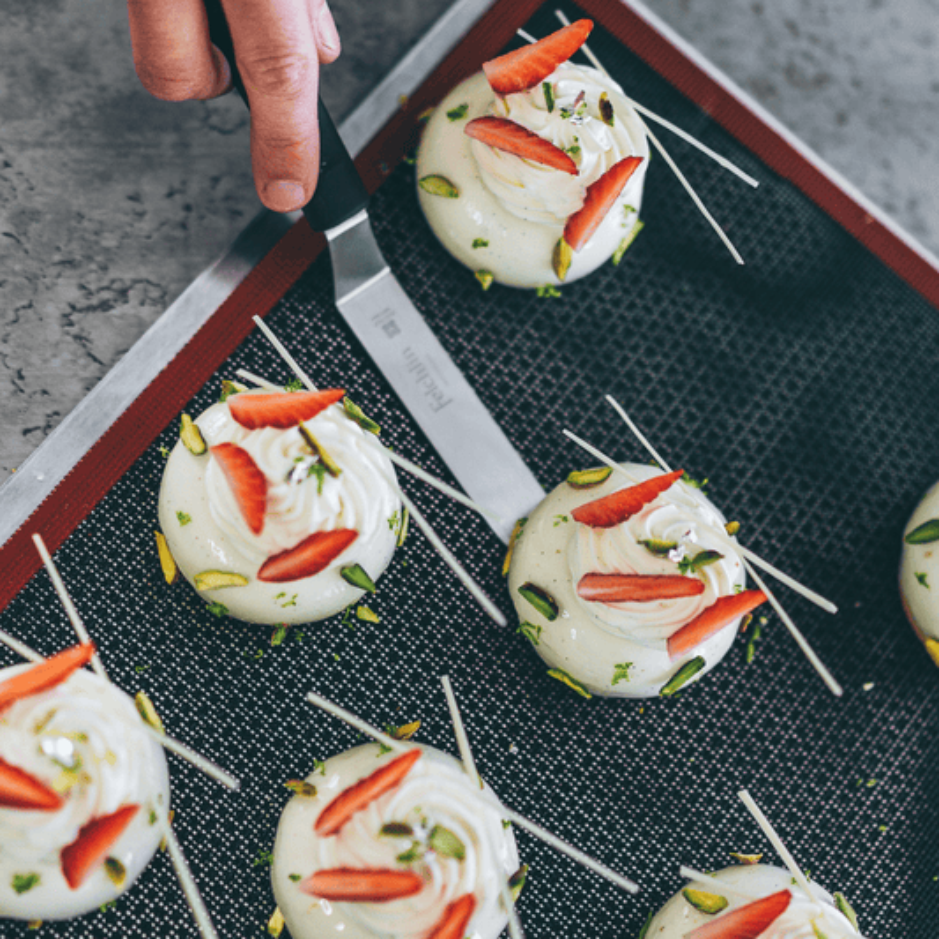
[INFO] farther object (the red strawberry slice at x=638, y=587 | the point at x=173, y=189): the point at x=173, y=189
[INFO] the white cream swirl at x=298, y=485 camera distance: 38.3 cm
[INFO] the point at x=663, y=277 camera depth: 46.5 cm
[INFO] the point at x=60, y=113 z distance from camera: 46.0 cm
